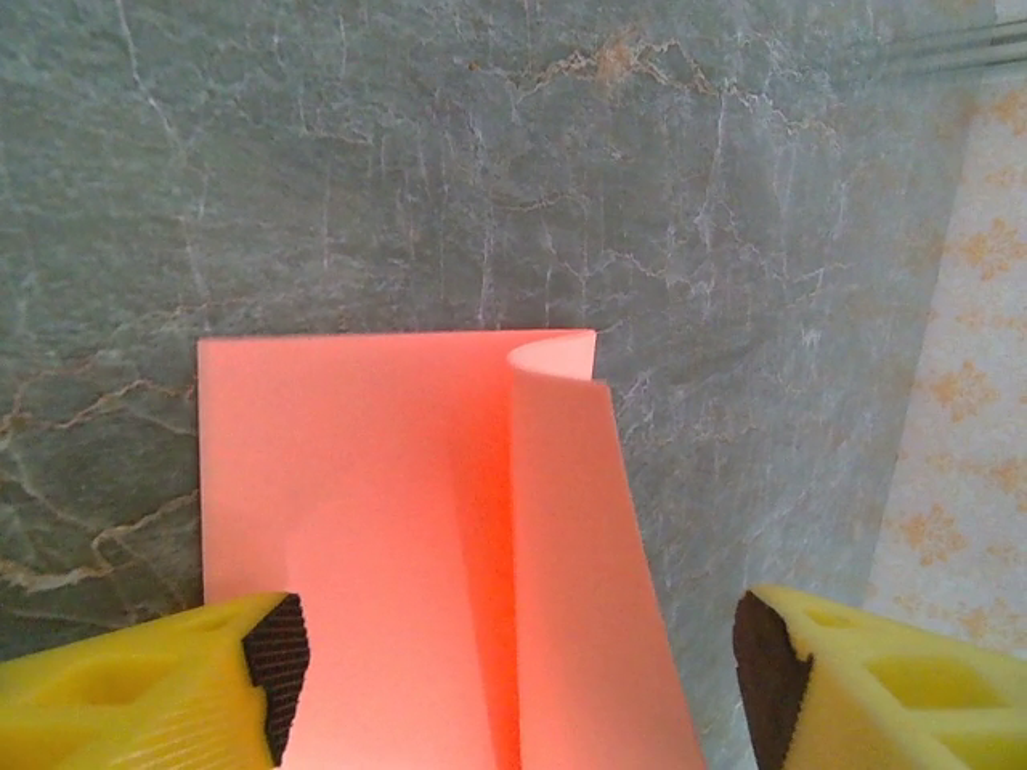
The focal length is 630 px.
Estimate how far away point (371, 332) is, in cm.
10.9
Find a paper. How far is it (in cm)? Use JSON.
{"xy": [426, 485], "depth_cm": 11.7}
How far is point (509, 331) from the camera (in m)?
0.14
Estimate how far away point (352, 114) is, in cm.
9.9
